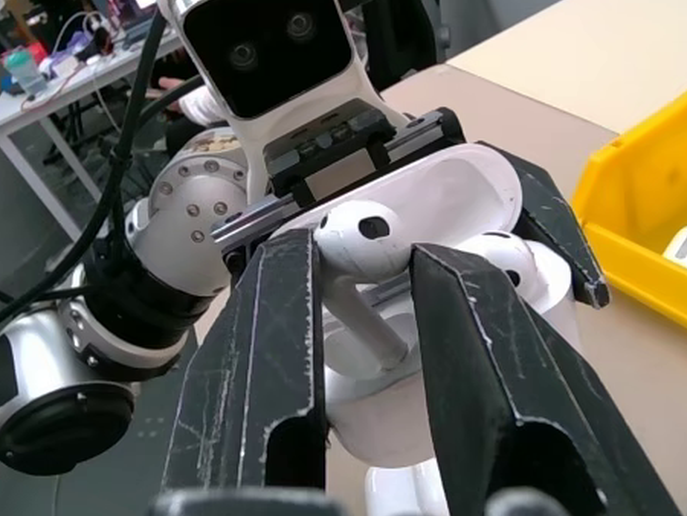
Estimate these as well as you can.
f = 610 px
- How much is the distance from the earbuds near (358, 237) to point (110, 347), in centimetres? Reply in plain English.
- The Euclidean distance from the earbuds near (358, 237) to point (110, 347) measures 22.5 cm.
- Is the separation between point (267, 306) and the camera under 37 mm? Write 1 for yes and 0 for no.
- 0
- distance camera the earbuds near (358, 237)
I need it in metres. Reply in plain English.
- From the lens, the earbuds near (358, 237) is about 0.097 m away.
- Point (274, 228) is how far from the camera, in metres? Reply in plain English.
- Point (274, 228) lies at roughly 0.158 m from the camera.
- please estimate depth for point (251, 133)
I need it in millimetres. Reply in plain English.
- Seen from the camera, point (251, 133) lies at a depth of 167 mm.
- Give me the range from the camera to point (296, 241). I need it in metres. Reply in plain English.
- In camera coordinates, point (296, 241) has a depth of 0.090 m.
